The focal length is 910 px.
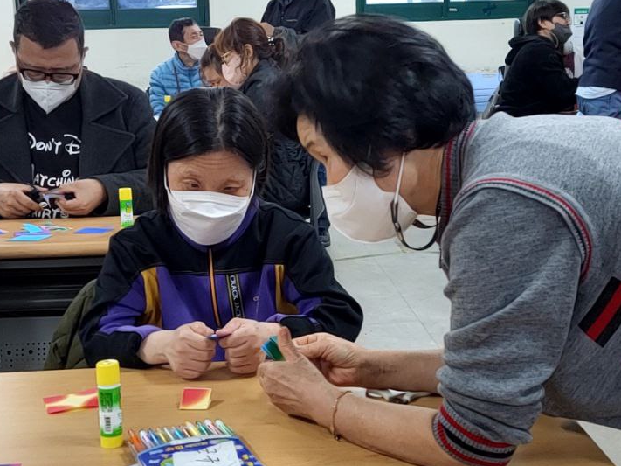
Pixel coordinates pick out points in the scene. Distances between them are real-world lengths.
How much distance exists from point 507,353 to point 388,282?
380 centimetres

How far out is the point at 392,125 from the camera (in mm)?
1120

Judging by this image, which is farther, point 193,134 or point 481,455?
point 193,134

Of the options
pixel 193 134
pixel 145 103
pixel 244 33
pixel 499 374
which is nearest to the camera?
pixel 499 374

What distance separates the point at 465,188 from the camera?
3.47 feet

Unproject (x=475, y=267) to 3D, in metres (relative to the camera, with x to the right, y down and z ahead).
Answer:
(0.19, 0.04, 1.04)

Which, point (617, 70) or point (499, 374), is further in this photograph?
point (617, 70)

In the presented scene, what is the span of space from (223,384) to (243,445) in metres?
0.30

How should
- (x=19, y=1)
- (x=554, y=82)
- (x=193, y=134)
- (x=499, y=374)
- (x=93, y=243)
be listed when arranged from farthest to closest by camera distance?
(x=19, y=1)
(x=554, y=82)
(x=93, y=243)
(x=193, y=134)
(x=499, y=374)

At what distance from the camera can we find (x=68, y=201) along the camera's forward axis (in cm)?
291

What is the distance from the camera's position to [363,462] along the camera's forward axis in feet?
4.08

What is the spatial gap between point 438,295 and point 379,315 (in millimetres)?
476

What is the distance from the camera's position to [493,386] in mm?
1062

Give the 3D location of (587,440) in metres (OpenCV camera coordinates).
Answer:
(0.41, 0.30, 1.32)

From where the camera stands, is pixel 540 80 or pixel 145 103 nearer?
pixel 145 103

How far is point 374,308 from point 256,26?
1.52 meters

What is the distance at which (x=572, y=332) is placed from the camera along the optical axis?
3.56 feet

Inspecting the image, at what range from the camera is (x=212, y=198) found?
184 centimetres

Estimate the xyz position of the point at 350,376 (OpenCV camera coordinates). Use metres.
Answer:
(0.07, 0.23, 1.48)

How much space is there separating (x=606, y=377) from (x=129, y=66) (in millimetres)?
8204

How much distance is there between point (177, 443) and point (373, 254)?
4.24 meters

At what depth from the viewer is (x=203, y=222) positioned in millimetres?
1844

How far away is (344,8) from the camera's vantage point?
8.95 metres
